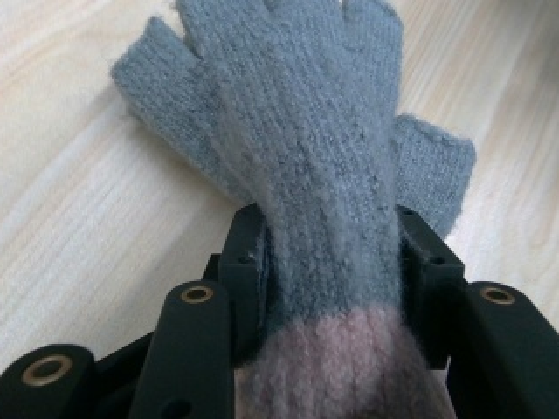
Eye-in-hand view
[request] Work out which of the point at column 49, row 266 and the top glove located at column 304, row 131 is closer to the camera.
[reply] Pretty sure it's the top glove located at column 304, row 131.
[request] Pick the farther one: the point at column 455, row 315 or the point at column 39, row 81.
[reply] The point at column 39, row 81 is deeper.
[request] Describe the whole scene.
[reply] A black two-jaw gripper is closed around knitted gloves with short, open-ended fingers, mostly grey with a pink section near the bottom of the view. Beneath them is a pale surface with a wood-grain look.
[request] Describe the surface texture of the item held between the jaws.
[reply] It has a soft, fuzzy knit with ribbed lines running along its length.
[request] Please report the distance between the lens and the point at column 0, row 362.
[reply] Maybe 103 mm.
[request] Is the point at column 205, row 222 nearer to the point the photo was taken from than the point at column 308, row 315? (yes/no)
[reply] no
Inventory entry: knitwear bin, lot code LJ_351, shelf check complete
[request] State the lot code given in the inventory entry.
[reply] The lot code is LJ_351.
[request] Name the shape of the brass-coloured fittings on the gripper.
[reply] Round rings
